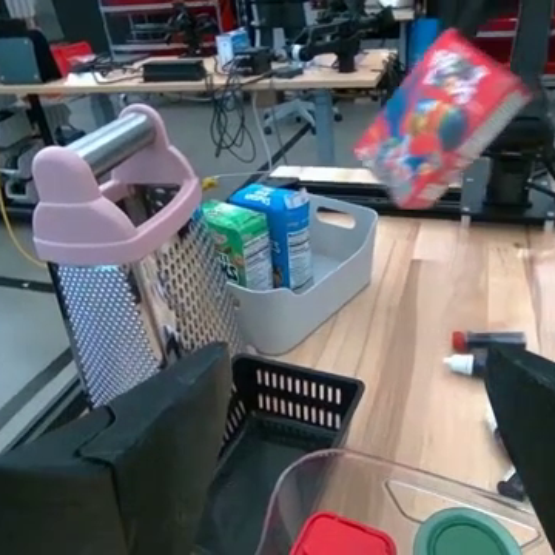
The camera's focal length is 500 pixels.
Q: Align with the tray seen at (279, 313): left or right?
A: left
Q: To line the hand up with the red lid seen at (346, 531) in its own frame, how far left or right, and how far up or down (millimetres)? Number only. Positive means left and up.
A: [-4, -145]
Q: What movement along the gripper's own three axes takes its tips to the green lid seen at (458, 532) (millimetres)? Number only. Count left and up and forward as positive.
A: [-52, -123, +72]
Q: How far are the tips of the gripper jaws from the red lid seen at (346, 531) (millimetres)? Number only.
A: 172
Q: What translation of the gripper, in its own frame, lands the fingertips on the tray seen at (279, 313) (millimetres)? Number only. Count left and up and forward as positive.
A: [+46, -129, +328]
